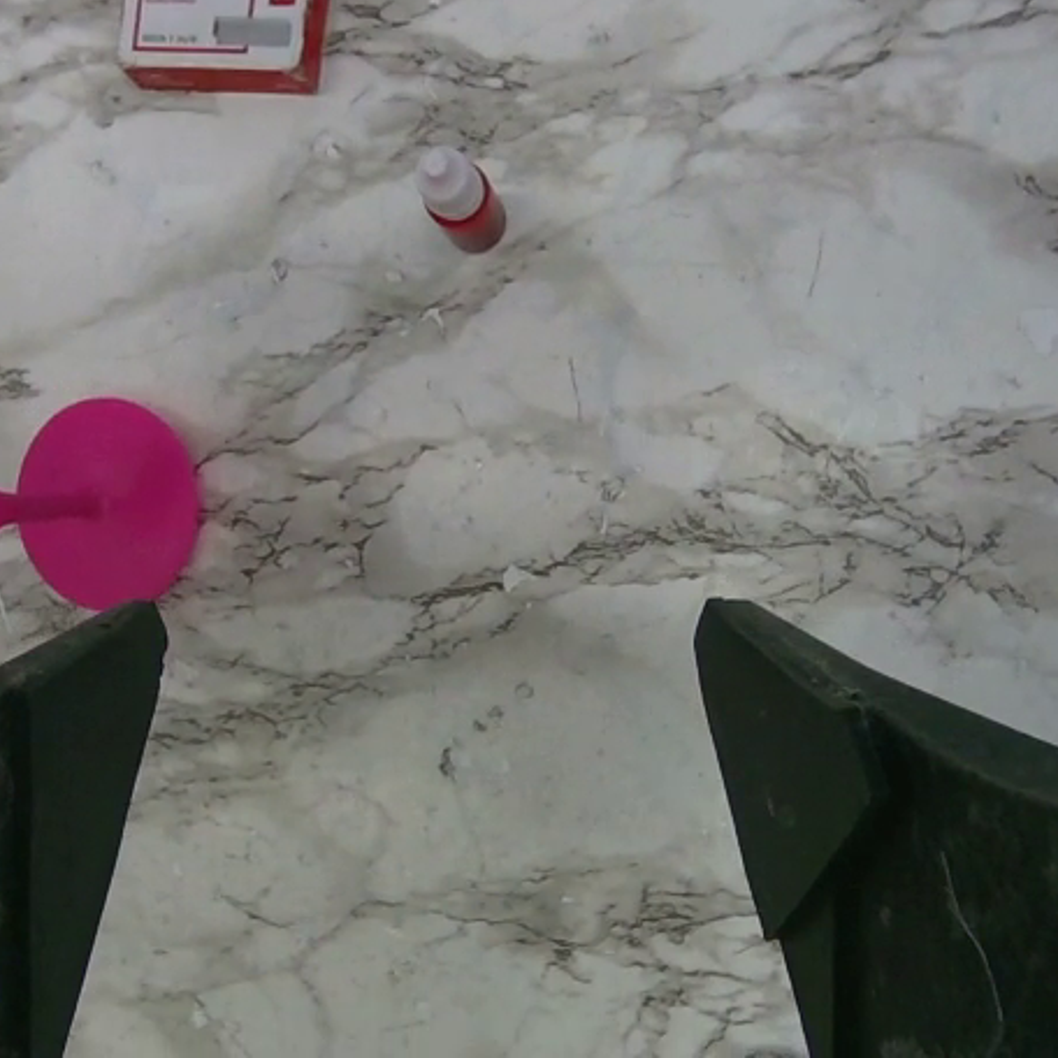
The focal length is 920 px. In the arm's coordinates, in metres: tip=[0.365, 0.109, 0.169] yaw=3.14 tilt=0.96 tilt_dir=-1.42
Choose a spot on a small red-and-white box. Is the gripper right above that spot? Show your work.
Small red-and-white box: pixel (205, 26)
Spot straight below the gripper: (544, 587)
Gap right in the image ≈ -0.109 m
Gap up in the image ≈ 0.190 m
Image right, in the arm's axes = (cos(yaw), sin(yaw)) = (cos(3.14), sin(3.14)) = (-1.000, 0.002)
Image up, in the arm's axes = (-sin(yaw), cos(yaw)) = (-0.002, -1.000)
Move = gap right × image right + gap up × image up = -0.109 × (-1.000, 0.002) + 0.190 × (-0.002, -1.000) = (0.109, -0.190) m
Target = tip + move = (0.365, 0.109) + (0.109, -0.190) = (0.474, -0.081) m
Distance to move = √(0.109² + (-0.190)²) = 0.219 m
Lined up (within 0.02 m)? 0.219 ≥ 0.02, so no
